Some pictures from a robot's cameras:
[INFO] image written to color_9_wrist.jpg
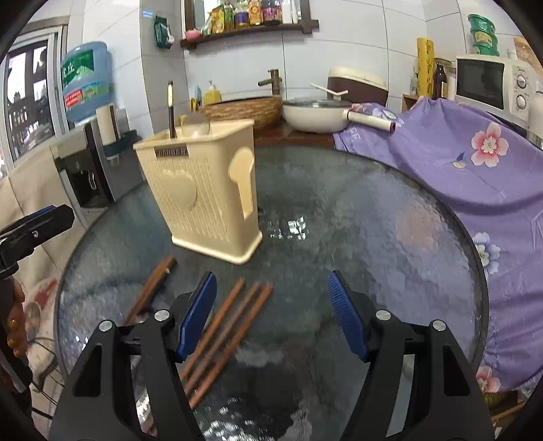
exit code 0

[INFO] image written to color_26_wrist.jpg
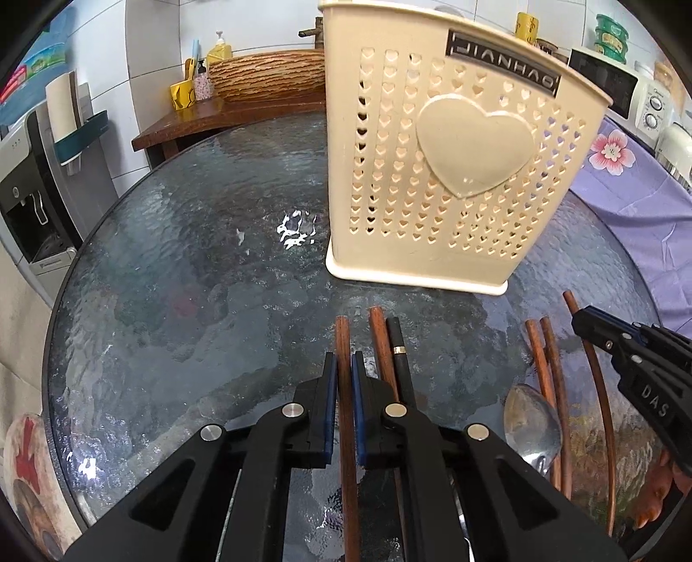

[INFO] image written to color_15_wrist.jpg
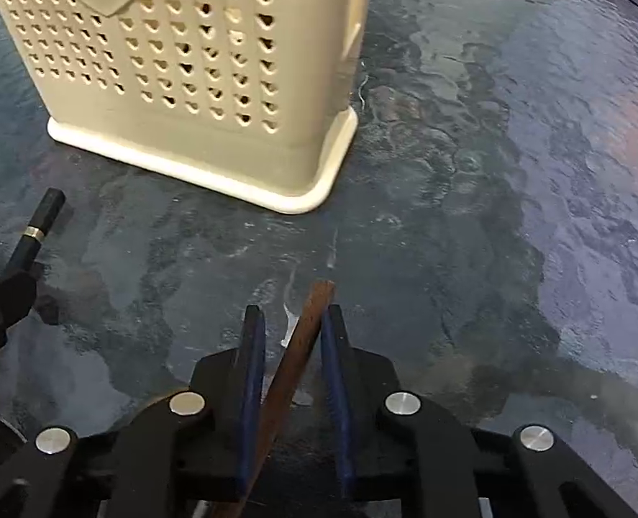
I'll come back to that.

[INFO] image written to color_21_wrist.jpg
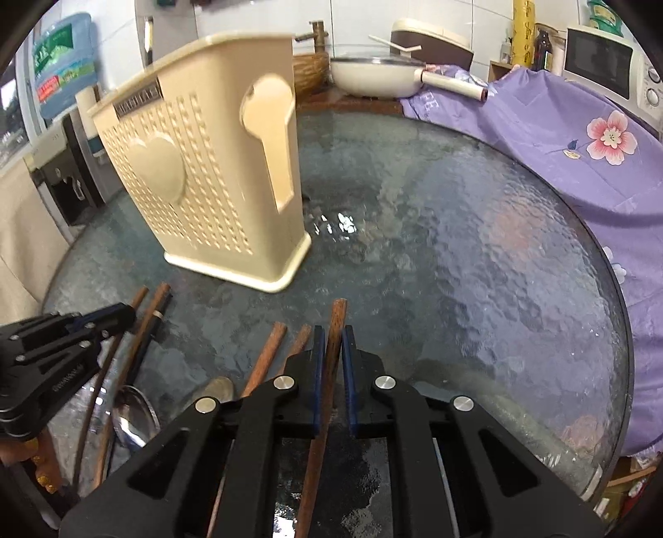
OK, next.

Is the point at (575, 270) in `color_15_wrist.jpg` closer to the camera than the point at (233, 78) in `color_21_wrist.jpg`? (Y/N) N
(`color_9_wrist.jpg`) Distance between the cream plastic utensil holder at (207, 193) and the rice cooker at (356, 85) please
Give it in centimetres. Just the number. 89.4
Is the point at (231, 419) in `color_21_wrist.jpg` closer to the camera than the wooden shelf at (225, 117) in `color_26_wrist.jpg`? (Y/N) Y
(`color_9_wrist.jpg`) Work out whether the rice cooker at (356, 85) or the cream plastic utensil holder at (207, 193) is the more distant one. rice cooker
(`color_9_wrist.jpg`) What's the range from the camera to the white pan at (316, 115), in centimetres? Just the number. 67.5
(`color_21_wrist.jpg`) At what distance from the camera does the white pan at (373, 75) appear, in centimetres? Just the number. 51.4
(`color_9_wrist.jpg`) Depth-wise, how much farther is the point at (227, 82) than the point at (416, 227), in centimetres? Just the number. 72.8
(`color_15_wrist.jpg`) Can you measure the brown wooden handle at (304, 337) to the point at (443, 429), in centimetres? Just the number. 6.0
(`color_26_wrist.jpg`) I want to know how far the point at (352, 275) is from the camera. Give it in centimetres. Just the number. 17.1
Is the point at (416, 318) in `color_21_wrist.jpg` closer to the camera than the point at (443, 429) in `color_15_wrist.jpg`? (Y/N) N
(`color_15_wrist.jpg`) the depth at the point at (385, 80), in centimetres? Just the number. 20.4
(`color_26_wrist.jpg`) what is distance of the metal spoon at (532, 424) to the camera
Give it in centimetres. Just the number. 10.7
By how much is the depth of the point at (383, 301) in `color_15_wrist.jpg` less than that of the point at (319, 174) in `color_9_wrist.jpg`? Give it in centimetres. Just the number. 30.7
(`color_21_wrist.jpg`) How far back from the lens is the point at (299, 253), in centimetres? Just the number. 19.4
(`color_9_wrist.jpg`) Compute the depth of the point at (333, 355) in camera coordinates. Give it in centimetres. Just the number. 15.4
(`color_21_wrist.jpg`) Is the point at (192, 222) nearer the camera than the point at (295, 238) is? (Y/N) Y
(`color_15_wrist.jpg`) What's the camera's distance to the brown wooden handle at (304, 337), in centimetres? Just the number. 12.9
